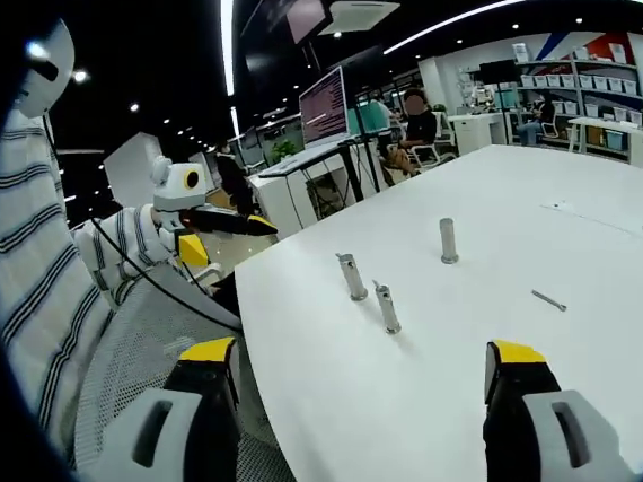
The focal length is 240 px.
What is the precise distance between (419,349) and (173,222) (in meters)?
0.317

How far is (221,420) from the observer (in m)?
0.086

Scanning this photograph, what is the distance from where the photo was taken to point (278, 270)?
0.484 meters

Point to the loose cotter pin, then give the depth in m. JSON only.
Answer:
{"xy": [549, 300], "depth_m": 0.170}

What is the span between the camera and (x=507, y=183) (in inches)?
18.03

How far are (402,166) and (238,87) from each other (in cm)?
390.8

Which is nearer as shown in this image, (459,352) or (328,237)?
(459,352)

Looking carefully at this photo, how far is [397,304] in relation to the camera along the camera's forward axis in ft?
0.928

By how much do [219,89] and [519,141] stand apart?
225.29 inches

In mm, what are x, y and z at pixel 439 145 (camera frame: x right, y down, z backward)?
(1774, -1489, -3143)

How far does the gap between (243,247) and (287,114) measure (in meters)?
3.838

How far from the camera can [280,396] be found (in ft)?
0.716

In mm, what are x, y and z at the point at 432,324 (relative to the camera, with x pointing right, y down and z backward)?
(120, 93, -232)

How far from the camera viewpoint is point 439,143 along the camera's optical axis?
3.105 metres

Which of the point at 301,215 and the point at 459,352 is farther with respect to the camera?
the point at 301,215

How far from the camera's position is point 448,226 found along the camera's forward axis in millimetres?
286

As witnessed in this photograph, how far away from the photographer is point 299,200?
6.998 ft

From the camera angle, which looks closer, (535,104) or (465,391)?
(465,391)
